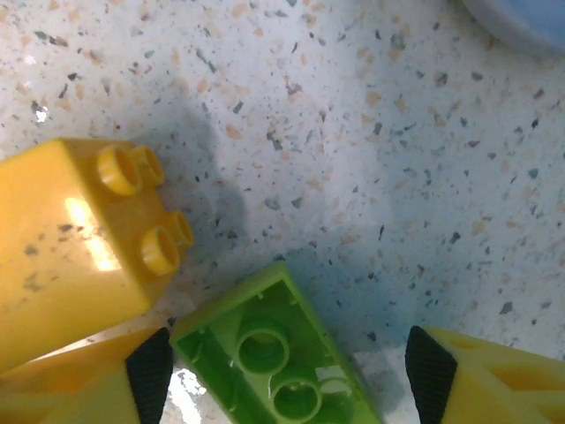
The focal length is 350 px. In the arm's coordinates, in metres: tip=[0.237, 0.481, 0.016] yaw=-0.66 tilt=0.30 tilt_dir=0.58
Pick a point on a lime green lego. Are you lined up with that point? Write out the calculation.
Lime green lego: at (259, 348)
Where the gripper would land: (288, 343)
Offset right in the image ≈ -0.007 m
Offset up in the image ≈ -0.001 m
Image right, in the arm's axes = (cos(yaw), sin(yaw)) = (cos(-0.66), sin(-0.66)) = (0.790, -0.613)
Image up, in the arm's axes = (-sin(yaw), cos(yaw)) = (0.613, 0.790)
Move = offset right × image right + offset up × image up = -0.007 × (0.790, -0.613) + (-0.001) × (0.613, 0.790) = (-0.006, 0.004) m
Target = tip + move = (0.237, 0.481) + (-0.006, 0.004) = (0.231, 0.485) m
Length of the move = √((-0.006)² + 0.004²) = 0.007 m
Lined up (within 0.02 m)? 0.007 < 0.02, so yes
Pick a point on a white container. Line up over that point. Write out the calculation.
White container: at (531, 26)
Where the gripper would land: (288, 343)
Offset right in the image ≈ 0.052 m
Offset up in the image ≈ 0.077 m
Image right, in the arm's axes = (cos(yaw), sin(yaw)) = (cos(-0.66), sin(-0.66)) = (0.790, -0.613)
Image up, in the arm's axes = (-sin(yaw), cos(yaw)) = (0.613, 0.790)
Move = offset right × image right + offset up × image up = 0.052 × (0.790, -0.613) + 0.077 × (0.613, 0.790) = (0.088, 0.029) m
Target = tip + move = (0.237, 0.481) + (0.088, 0.029) = (0.325, 0.510) m
Length of the move = √(0.088² + 0.029²) = 0.093 m
Lined up already (within 0.02 m)? 0.093 ≥ 0.02, so no
